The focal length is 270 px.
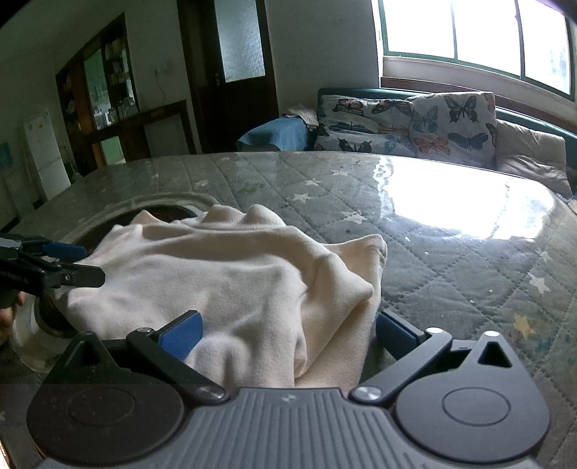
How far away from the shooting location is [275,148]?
1203mm

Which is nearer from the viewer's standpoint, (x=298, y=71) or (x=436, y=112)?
(x=436, y=112)

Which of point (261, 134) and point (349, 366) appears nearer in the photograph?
point (349, 366)

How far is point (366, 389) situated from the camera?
0.201 ft

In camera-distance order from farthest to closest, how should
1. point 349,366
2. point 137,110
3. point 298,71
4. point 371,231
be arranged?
point 137,110 > point 298,71 > point 371,231 > point 349,366

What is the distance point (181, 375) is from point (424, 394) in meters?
0.07

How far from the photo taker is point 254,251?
0.654ft

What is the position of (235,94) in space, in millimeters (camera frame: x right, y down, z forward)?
(-537, -1462, 2147)

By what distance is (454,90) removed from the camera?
1468 mm

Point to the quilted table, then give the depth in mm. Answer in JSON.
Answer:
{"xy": [450, 252], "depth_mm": 208}

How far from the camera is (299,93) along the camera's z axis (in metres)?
1.76

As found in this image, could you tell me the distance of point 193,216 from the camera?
0.32m

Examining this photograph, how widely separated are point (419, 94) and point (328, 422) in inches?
72.76

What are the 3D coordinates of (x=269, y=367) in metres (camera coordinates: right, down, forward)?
(-0.011, 0.055, 0.117)

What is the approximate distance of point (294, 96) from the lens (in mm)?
1790

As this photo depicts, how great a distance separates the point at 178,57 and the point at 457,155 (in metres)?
2.43

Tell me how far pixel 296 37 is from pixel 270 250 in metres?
2.01

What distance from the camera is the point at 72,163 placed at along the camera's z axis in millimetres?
3059
